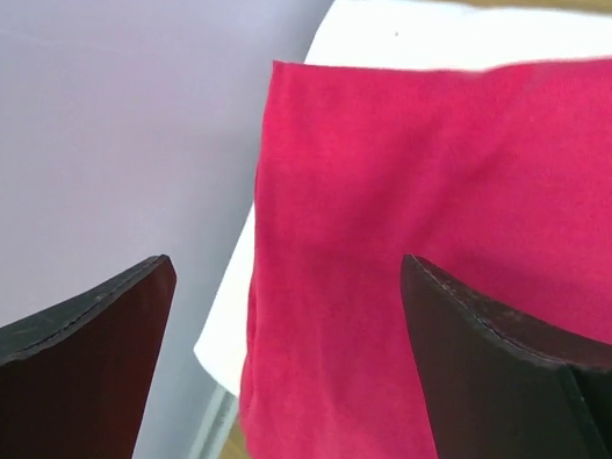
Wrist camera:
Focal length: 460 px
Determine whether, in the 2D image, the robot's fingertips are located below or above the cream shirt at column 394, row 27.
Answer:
In the 2D image, the robot's fingertips are below the cream shirt at column 394, row 27.
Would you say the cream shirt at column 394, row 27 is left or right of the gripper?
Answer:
Right, that's it.
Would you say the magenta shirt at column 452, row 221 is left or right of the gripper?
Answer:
Right, that's it.
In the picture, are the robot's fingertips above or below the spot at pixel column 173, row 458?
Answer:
The robot's fingertips appear above the spot at pixel column 173, row 458 in the picture.
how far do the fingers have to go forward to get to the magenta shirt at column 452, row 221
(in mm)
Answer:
24 millimeters in the pointing direction.
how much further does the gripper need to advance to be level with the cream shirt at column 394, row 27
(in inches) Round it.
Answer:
Looks like 5 inches.
